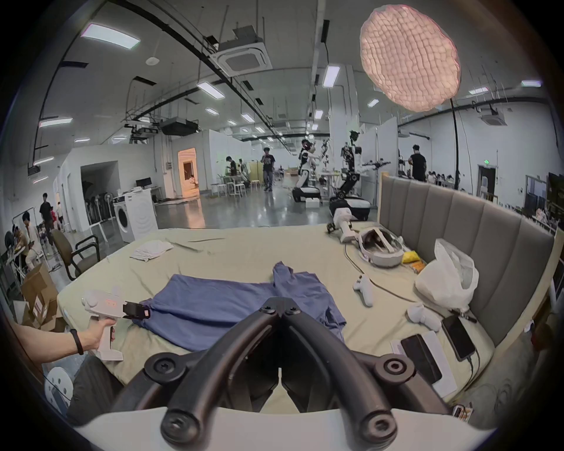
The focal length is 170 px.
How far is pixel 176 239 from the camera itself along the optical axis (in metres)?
1.040

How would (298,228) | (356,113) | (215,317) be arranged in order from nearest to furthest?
(215,317) → (298,228) → (356,113)

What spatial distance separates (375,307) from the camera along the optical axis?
432mm

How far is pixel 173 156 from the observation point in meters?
6.423

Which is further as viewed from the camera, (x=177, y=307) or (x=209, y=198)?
(x=209, y=198)

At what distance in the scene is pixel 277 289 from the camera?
1.743 ft

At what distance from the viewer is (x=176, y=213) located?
4155mm

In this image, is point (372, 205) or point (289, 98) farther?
point (289, 98)

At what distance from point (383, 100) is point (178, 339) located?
31.479 feet

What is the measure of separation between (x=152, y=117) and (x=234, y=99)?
391.8 centimetres

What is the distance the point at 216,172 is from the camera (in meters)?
6.776

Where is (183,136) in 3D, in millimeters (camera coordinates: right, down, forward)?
(-4636, -4218, 6223)

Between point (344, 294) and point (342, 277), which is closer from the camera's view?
point (344, 294)

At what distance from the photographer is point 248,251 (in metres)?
0.854

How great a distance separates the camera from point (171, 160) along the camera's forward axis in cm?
651.8

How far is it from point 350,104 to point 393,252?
6.611 m

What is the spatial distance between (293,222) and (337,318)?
244.6cm

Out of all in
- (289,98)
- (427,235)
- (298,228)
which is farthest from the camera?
(289,98)

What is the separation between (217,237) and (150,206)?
2.336 metres

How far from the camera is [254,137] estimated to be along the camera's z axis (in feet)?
23.670

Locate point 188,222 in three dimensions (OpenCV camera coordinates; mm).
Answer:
(-2005, -66, 3206)

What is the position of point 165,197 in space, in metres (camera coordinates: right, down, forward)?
(-5.441, -1.309, 6.504)

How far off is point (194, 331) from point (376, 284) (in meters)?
0.631
